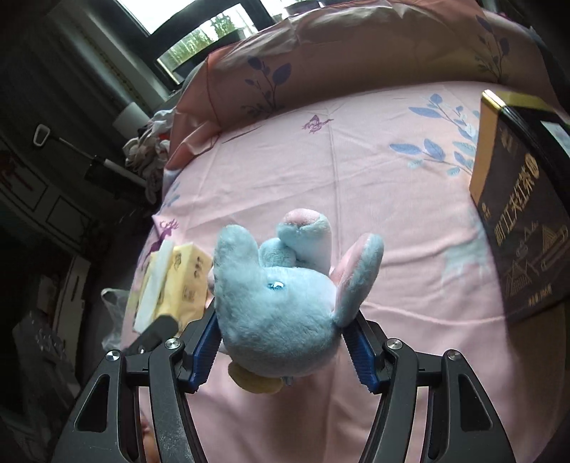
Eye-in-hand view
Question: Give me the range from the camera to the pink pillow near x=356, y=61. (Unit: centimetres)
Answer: It's about 31.8 centimetres away.

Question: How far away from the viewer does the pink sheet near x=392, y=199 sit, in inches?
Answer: The depth is 8.3 inches.

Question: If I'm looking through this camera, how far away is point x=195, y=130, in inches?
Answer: 18.5 inches or so.

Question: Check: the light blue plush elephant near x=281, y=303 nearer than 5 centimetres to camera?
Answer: Nope

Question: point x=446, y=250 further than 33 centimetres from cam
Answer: Nope

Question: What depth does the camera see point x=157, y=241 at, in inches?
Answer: 14.5 inches or so.

